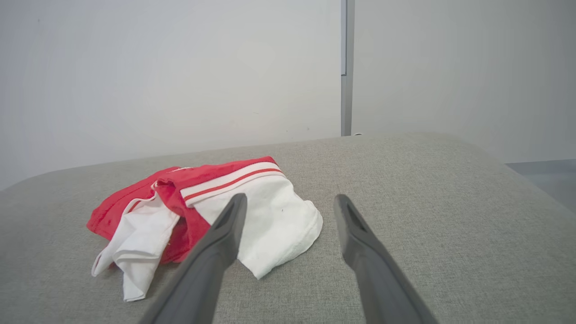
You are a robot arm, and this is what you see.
By my estimate, the spot at (422, 154) is 380 mm from the camera.
Looking at the garment seen at (202, 211) and the spot at (374, 12), the camera sits closer to the garment seen at (202, 211).
The garment seen at (202, 211) and the spot at (108, 227) sit about 166 mm from each other.
The distance from the camera to the spot at (108, 227) is 270 mm.
